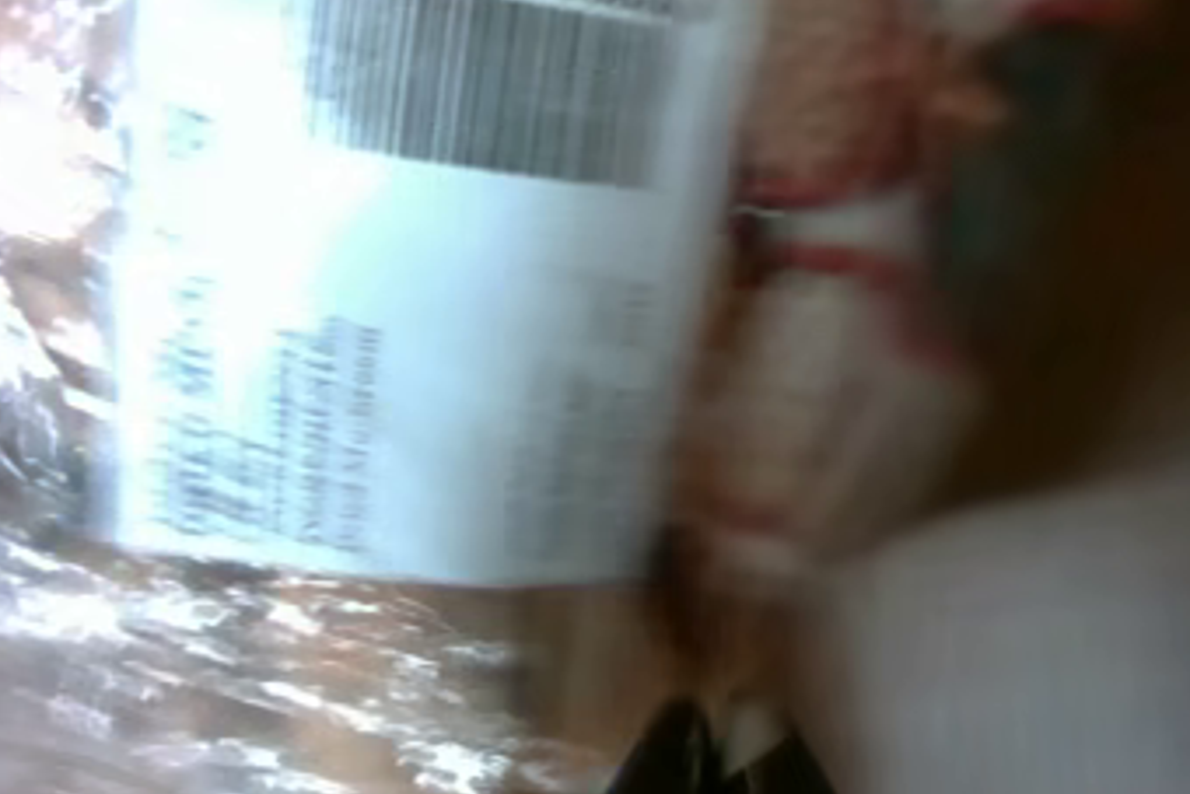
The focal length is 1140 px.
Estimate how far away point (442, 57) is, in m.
0.083
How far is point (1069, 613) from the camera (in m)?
0.106
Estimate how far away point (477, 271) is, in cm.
8.9
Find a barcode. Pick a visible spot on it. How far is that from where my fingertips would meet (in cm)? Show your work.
Where the fingertips would meet: pixel (715, 771), depth ≈ 9.5 cm
Barcode: pixel (467, 78), depth ≈ 8.3 cm
Forward = object depth − fingertip depth = 8.3 − 9.5 = -1.2 cm
Right of the fingertips ≈ -1.8 cm
Down from the fingertips ≈ -5.5 cm
Distance = √(forward² + right² + down²) = √((-1.2)² + (-1.8)² + (-5.5)²) = 5.9 cm
